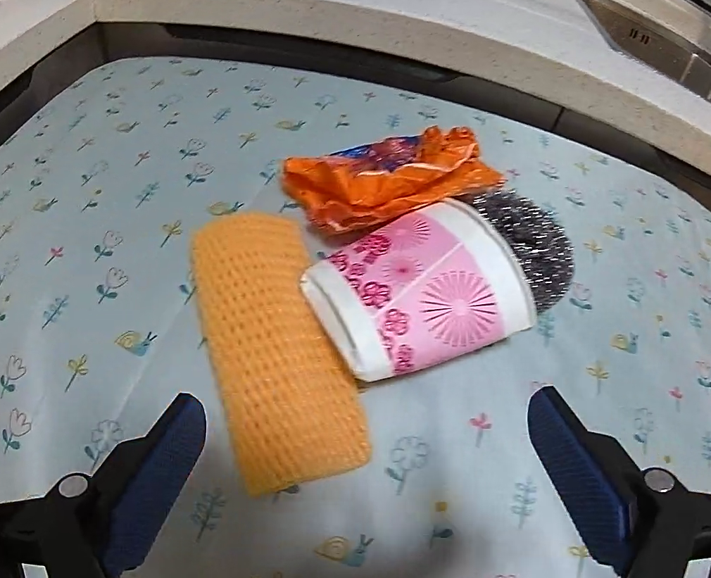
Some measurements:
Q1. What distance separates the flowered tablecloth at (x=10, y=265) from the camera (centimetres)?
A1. 20.8 centimetres.

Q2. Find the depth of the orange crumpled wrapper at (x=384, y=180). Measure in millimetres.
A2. 211 millimetres.

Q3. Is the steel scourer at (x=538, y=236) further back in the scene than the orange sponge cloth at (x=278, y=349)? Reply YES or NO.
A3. YES.

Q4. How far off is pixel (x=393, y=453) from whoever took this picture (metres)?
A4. 0.178 metres.

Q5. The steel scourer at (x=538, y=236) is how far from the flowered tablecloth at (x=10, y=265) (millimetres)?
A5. 310 millimetres.

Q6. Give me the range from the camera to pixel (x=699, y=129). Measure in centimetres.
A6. 29.1 centimetres.

